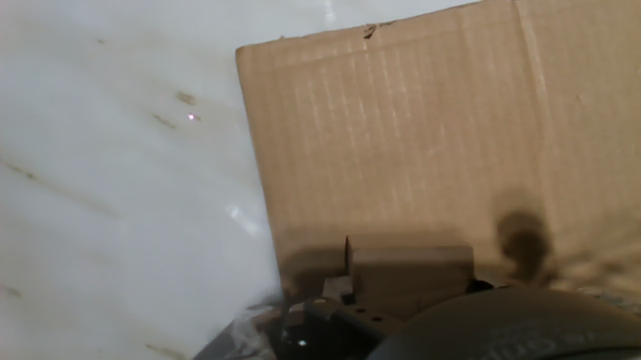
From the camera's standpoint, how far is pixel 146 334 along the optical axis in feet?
0.787

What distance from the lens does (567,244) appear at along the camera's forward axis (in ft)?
0.776

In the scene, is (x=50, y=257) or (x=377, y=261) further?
(x=50, y=257)

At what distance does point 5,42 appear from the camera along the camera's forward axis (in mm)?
243

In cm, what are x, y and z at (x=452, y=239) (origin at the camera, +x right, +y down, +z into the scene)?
(6.5, 2.9, 23.6)

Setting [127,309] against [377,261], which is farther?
[127,309]

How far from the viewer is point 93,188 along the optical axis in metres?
0.242

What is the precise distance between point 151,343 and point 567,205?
0.229m

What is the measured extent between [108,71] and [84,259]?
101mm

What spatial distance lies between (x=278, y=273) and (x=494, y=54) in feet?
0.530

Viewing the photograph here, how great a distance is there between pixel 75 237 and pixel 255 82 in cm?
12.6

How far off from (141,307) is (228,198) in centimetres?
7.3

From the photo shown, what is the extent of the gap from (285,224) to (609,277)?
0.558 feet

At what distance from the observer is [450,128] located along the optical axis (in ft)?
0.780

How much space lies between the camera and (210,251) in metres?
0.240

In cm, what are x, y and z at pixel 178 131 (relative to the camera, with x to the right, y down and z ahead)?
(-7.9, -2.7, 24.2)

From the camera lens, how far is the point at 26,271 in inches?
9.49

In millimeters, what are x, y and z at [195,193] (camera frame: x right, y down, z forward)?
(-70, 6, 241)

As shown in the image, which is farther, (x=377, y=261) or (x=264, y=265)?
(x=264, y=265)

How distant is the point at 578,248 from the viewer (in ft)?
0.775

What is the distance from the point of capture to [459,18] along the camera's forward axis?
9.41 inches
